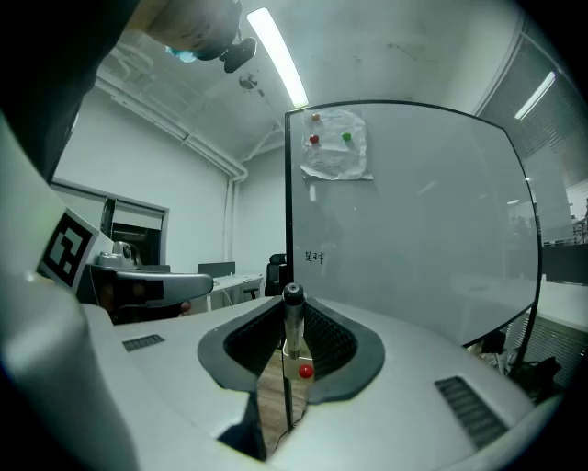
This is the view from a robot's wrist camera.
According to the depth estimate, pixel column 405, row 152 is 32 centimetres from the camera.
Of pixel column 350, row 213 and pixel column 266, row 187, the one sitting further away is pixel column 266, row 187.
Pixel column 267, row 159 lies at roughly 278 centimetres from the camera.
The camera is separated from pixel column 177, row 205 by 170 centimetres.
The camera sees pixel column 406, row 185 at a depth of 31 centimetres.
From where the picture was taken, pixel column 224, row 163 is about 234 centimetres away.
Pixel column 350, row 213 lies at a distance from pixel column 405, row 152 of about 27 centimetres.
